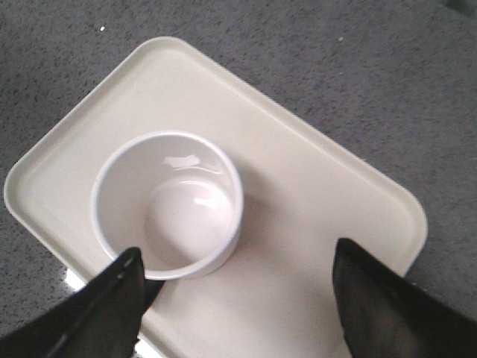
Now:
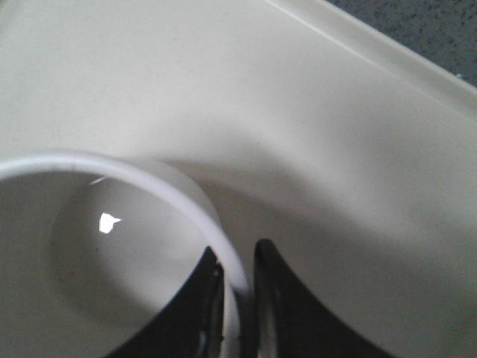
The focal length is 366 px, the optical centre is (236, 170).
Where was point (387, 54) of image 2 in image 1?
[324, 143]
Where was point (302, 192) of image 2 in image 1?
[277, 213]
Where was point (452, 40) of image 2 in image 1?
[359, 141]
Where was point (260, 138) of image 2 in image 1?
[255, 181]
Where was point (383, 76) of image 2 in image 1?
[323, 155]
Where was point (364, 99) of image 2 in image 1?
[313, 166]
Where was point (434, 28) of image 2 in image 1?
[350, 134]
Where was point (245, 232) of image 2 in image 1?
[243, 234]
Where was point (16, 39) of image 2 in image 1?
[115, 115]
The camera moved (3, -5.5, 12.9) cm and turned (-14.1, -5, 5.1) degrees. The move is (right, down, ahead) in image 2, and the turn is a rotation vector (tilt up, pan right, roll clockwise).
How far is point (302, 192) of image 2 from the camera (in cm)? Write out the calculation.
Match in image 1: (277, 213)
Lens distortion: small
With the camera's turn undone = (277, 213) rotated by (14.1, 5, -5.1) degrees = (310, 117)
Parallax in y = 117 - 192 = -75 px
Pixels from centre = 117 - 170 = -53 px
Depth = (focal length * move down - pixels from centre * move ahead) / parallax = (366 * (-5.5) - (-53) * 12.9) / (-75) = (-2013 - (-683.7)) / (-75) = -1329.3 / (-75) = 17.7 cm
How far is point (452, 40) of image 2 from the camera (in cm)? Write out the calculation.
Match in image 1: (359, 141)
Lens distortion: small
With the camera's turn undone = (359, 141) rotated by (14.1, 5, -5.1) degrees = (396, 30)
Parallax in x = 396 - 452 = -56 px
Pixels from centre = 396 - 236 = 160 px
Depth = (focal length * move right - pixels from centre * move ahead) / parallax = (366 * 3 - 160 * 12.9) / (-56) = (1098 - 2064) / (-56) = -966 / (-56) = 17.2 cm
